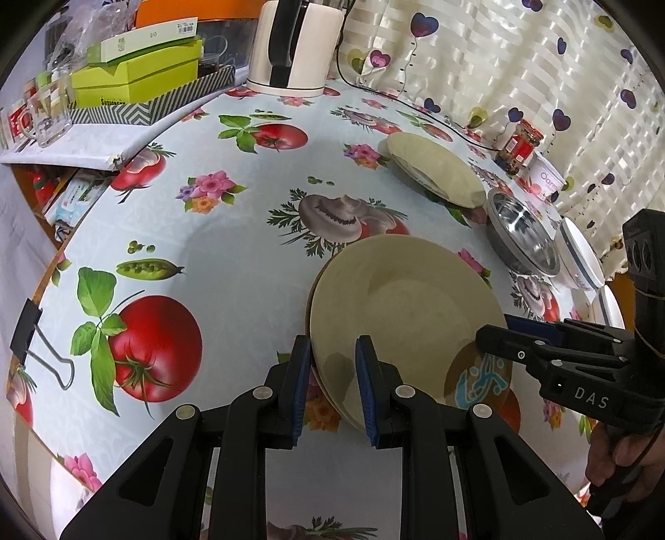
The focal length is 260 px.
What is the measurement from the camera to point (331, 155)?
0.258 metres

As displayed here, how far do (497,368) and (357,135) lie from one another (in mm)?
311

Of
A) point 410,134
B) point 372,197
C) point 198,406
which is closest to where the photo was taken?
point 198,406

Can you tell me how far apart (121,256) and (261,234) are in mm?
112

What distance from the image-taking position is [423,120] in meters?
0.446

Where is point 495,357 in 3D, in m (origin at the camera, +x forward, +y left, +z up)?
(0.147, -0.115, -0.055)

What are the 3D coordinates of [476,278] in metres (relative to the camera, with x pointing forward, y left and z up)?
(0.177, -0.114, 0.000)

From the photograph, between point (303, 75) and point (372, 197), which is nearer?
point (372, 197)

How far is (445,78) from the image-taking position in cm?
40.1

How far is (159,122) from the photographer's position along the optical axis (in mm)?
240

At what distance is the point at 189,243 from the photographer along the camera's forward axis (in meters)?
0.162

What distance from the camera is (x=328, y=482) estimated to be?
0.350 feet

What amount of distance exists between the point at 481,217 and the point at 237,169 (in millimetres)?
286

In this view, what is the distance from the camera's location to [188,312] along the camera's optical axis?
0.138 meters

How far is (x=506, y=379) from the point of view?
13.4 cm

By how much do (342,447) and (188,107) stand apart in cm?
45.2

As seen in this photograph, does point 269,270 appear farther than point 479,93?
No
